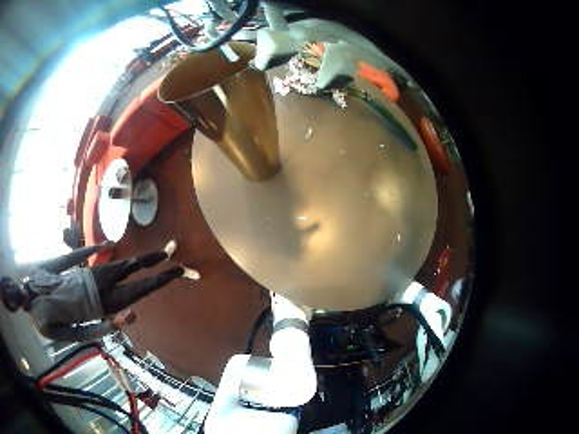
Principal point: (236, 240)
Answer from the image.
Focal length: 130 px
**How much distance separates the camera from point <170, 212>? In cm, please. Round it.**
Its depth is about 141 cm.

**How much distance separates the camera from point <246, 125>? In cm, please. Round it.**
Its depth is about 12 cm.

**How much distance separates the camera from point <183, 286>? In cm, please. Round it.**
Its depth is about 145 cm.

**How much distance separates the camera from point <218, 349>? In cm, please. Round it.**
Its depth is about 142 cm.

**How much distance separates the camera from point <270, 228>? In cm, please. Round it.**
Its depth is about 33 cm.

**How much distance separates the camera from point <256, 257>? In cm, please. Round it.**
Its depth is about 35 cm.

